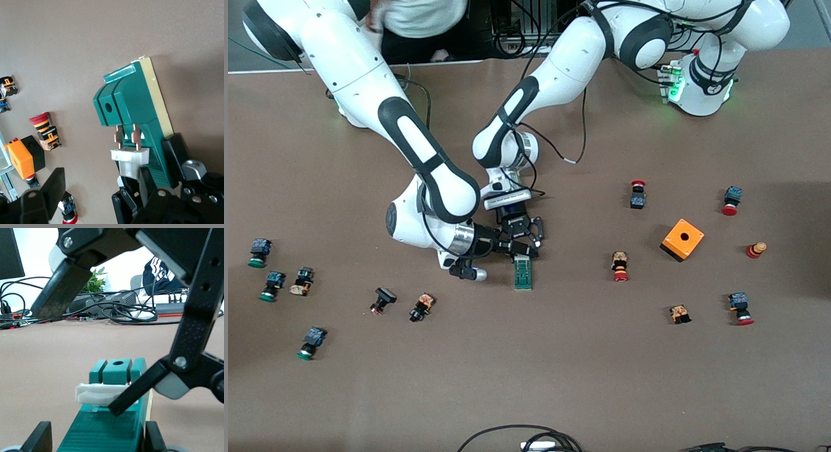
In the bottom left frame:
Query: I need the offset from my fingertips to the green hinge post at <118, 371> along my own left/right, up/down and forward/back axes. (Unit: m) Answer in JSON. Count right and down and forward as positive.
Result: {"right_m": 0.011, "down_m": -0.048, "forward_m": 0.011}
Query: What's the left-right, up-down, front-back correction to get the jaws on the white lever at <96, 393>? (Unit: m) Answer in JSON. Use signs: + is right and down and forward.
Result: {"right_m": -0.001, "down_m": -0.039, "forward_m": -0.020}
